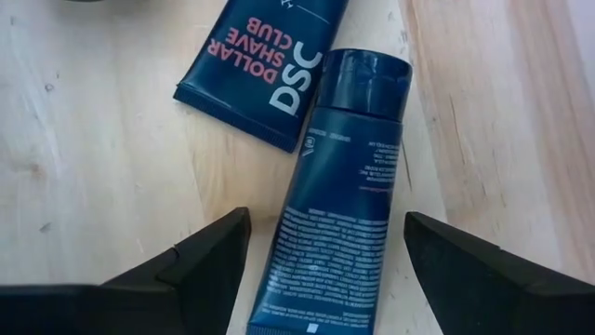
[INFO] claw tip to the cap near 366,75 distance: 5.3 centimetres
